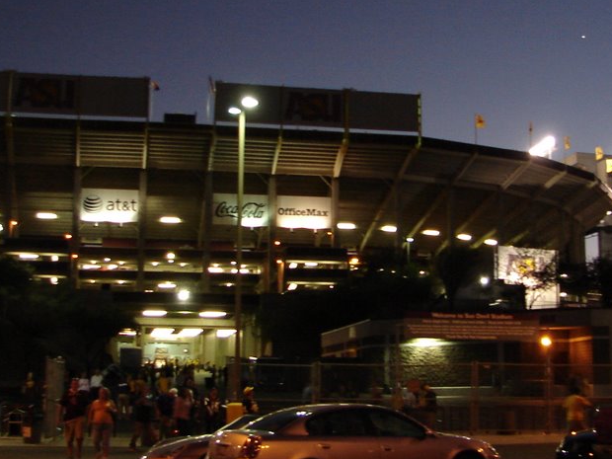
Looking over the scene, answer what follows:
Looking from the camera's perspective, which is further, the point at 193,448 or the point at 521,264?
the point at 521,264

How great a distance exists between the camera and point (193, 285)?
76.9 meters

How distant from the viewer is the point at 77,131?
68.3 metres

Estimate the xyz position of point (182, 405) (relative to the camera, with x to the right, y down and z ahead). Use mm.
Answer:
(-2938, 4161, 25276)

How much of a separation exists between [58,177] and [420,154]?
25.2m

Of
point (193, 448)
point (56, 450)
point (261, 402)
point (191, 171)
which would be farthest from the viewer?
point (191, 171)

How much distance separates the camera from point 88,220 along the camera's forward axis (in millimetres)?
74086

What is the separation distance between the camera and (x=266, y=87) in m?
70.5

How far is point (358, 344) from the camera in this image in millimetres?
52886

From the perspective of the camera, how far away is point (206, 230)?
73780mm

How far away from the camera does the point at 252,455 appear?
13482mm

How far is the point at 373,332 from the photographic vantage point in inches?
1961

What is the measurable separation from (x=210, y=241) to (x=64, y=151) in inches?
485

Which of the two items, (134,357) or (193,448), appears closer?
(193,448)

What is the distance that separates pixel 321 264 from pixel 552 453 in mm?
53218

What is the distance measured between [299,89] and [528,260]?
19760 millimetres

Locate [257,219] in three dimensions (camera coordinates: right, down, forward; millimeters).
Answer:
(-3477, -710, 75238)

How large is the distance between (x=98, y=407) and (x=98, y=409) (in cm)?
4

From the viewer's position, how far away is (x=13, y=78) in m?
67.8

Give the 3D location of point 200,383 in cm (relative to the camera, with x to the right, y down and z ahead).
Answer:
(-616, 900, 6234)

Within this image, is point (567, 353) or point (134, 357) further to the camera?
point (134, 357)

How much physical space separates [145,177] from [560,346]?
35.2m

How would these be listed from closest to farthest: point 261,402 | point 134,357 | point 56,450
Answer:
point 56,450, point 261,402, point 134,357
